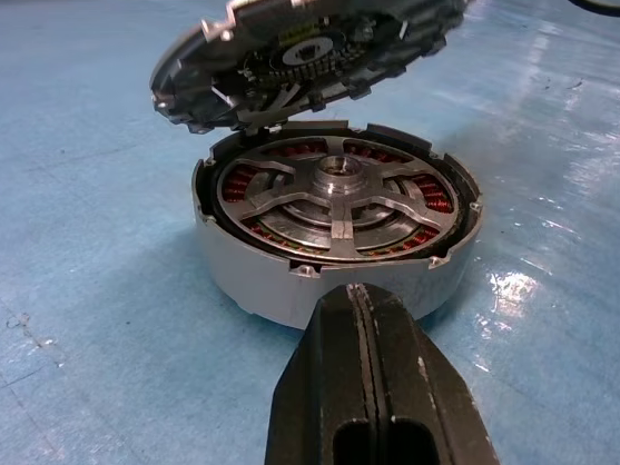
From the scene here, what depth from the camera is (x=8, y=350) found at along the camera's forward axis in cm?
12.4

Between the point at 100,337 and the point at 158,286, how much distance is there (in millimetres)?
25

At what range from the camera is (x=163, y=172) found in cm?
20.6

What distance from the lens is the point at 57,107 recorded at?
25.3 cm

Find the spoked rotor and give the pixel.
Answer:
[335,199]

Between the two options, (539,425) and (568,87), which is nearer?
(539,425)

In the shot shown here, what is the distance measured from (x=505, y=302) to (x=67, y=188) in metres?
0.183

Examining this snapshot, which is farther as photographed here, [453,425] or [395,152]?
[395,152]

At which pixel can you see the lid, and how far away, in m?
(312, 39), 0.119 m

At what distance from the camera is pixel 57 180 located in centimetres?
19.4

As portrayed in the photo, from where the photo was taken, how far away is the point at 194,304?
143 mm

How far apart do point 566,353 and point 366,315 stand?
94 millimetres

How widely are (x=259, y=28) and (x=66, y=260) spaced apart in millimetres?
108

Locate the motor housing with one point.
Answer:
(335, 260)

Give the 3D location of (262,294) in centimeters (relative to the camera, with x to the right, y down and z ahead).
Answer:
(-1.3, 1.7, 11.9)

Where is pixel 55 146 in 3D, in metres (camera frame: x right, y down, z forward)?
(-0.126, -0.043, 0.218)

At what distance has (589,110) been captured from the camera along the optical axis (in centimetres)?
31.7

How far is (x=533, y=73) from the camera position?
37.3 centimetres

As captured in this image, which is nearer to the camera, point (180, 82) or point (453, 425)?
point (453, 425)

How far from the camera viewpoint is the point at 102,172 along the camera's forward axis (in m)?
0.202
